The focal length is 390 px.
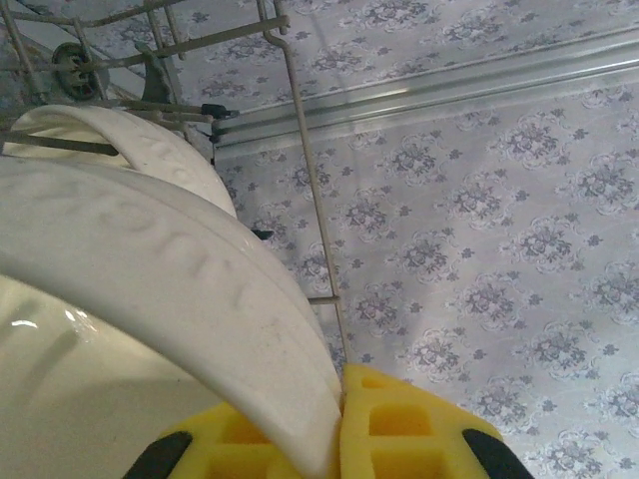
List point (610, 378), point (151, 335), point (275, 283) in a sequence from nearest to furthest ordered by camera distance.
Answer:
point (151, 335), point (275, 283), point (610, 378)

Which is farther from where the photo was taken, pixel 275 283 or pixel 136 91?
pixel 136 91

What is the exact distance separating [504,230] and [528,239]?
2.7cm

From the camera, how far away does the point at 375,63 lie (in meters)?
0.400

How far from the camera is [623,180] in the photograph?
0.406 m

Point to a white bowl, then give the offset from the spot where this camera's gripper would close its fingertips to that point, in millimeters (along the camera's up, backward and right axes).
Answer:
[140,150], offset (67, -41, -64)

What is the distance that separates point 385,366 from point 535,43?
387 millimetres

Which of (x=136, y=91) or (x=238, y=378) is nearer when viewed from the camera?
(x=238, y=378)

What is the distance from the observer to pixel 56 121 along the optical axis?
0.475 ft

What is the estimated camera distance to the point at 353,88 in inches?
17.67

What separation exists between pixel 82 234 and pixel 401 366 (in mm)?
458

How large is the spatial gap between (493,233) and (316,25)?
288 millimetres

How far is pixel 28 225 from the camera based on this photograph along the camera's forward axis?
49 millimetres

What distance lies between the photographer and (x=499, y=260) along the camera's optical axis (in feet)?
1.437

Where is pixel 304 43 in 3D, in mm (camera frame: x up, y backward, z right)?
(178, -351, -15)

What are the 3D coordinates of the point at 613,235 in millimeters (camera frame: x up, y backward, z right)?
(5, -408, 309)

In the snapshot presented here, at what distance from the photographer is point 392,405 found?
71 millimetres

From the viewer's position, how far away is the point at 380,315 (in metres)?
0.473
